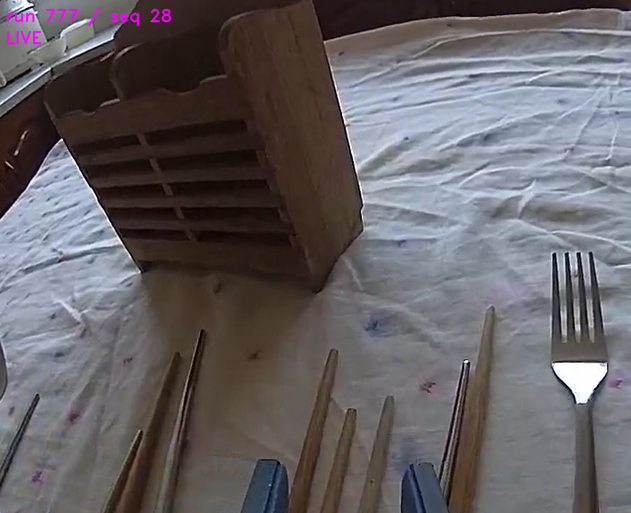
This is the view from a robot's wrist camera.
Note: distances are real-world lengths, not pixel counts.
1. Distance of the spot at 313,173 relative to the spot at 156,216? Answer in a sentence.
From the spot at 156,216 to the spot at 313,173 it is 10.0 centimetres.
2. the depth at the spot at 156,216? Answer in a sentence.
The spot at 156,216 appears at a camera distance of 30.3 centimetres.
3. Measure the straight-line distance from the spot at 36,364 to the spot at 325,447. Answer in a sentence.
The actual distance between the spot at 36,364 and the spot at 325,447 is close to 20.4 centimetres.
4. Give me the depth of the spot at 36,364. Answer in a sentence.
From the lens, the spot at 36,364 is about 30.1 centimetres away.
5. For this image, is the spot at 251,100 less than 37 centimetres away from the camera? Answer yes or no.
yes
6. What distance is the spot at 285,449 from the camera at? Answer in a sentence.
Relative to the camera, the spot at 285,449 sits at a depth of 20.3 centimetres.
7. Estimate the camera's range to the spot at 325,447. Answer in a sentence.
The z-distance from the camera to the spot at 325,447 is 19.8 centimetres.
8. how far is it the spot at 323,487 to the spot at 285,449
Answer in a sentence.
A straight line from the spot at 323,487 to the spot at 285,449 would be 2.5 centimetres long.
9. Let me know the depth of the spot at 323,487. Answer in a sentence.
The camera is separated from the spot at 323,487 by 18.4 centimetres.
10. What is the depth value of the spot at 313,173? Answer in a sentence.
In camera coordinates, the spot at 313,173 has a depth of 26.1 centimetres.
